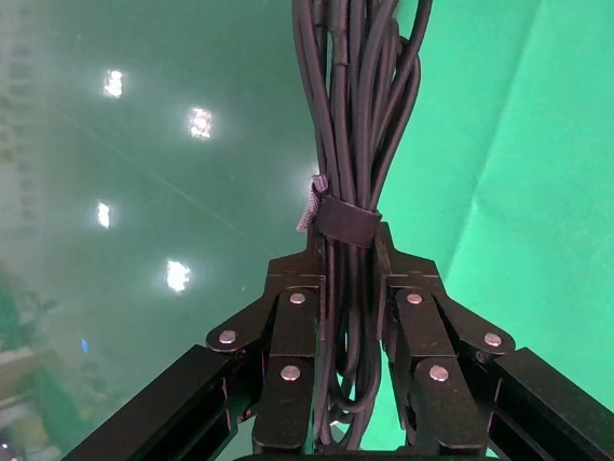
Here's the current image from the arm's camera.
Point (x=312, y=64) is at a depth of 139 millimeters.
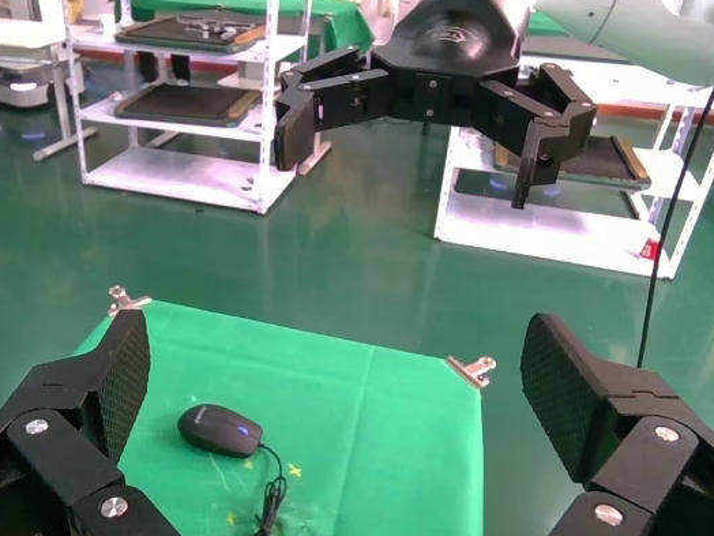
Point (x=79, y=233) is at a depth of 2381 millimeters.
